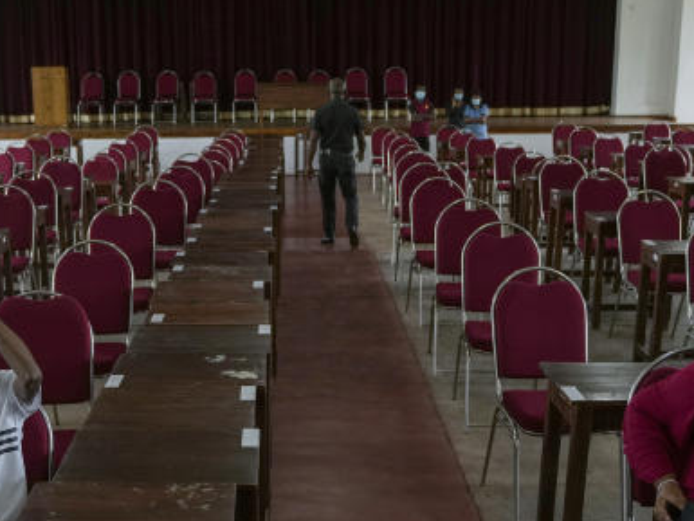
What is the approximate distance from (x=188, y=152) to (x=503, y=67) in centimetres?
742

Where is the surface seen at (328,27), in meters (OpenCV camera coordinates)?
(-0.43, -4.75, 22.56)

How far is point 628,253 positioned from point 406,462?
306 centimetres

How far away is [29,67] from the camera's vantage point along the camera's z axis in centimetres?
2183

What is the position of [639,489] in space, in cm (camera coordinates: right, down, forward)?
(101, 80, 376)

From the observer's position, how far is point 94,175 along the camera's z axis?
465 inches

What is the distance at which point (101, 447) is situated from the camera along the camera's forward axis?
10.4ft

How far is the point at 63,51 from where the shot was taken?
22007mm

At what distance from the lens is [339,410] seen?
239 inches

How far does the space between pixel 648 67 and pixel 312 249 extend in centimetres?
1327

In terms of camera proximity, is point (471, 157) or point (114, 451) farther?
point (471, 157)

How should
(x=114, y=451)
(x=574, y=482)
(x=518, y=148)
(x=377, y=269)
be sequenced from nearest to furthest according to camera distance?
(x=114, y=451) < (x=574, y=482) < (x=377, y=269) < (x=518, y=148)

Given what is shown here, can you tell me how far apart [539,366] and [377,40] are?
1852 centimetres

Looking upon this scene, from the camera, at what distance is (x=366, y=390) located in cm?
648

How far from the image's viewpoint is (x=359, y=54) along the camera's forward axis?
2268 cm

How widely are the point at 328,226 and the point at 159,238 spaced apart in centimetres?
303

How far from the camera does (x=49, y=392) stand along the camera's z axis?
448 cm

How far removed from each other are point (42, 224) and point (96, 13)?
14.0m

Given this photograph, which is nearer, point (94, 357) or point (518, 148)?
point (94, 357)

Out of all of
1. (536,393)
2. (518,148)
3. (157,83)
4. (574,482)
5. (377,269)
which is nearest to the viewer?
(574,482)

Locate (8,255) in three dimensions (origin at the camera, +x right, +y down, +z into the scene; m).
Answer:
(-2.50, -0.04, 7.70)

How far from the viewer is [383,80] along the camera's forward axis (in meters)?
22.7

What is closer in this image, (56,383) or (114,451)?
(114,451)
